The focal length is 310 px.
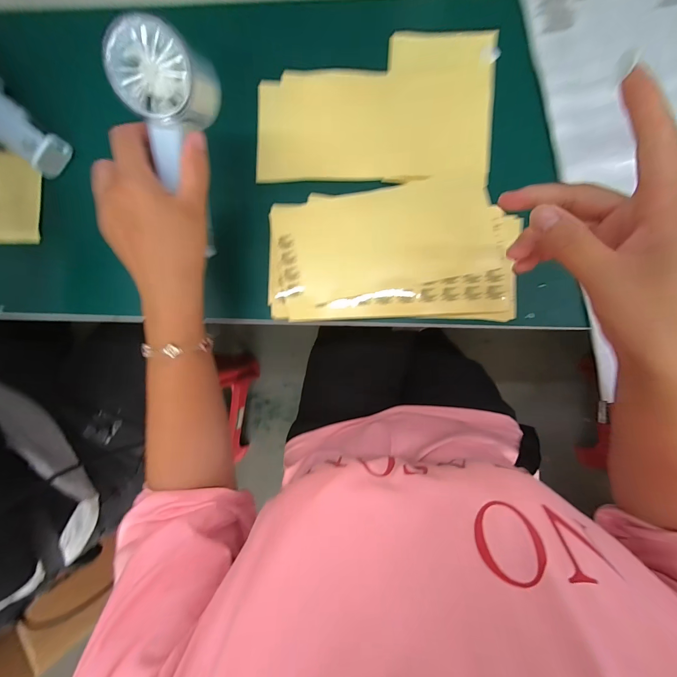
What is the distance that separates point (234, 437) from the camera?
3.149 ft

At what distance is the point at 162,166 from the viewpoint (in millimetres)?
237

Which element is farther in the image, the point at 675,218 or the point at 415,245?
the point at 415,245

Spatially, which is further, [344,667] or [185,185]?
[185,185]

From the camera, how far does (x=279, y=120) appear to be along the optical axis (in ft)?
1.11

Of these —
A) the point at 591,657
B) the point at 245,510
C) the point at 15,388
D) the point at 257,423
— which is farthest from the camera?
the point at 257,423

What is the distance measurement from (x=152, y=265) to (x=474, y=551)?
0.29m

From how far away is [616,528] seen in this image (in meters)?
0.27

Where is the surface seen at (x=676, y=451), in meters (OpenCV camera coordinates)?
(0.228, 0.076, 0.206)

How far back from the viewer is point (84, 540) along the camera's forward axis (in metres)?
0.46

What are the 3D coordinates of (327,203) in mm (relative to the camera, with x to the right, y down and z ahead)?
(-11, -139, 323)

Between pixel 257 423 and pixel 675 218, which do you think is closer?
pixel 675 218

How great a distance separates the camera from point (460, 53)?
32.0 centimetres

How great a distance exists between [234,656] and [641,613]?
0.21m

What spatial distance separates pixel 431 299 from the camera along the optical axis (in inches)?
12.24

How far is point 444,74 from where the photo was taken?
1.053 ft

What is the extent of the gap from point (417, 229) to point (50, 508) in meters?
0.58

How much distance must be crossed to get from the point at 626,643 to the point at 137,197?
0.38 m

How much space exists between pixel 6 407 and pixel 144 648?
439mm

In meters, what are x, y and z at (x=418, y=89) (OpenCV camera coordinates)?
(0.084, -0.259, 0.325)

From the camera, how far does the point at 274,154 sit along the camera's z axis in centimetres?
33.8

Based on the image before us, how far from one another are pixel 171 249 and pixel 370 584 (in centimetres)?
26.0

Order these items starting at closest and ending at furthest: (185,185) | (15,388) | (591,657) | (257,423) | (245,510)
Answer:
1. (591,657)
2. (185,185)
3. (245,510)
4. (15,388)
5. (257,423)
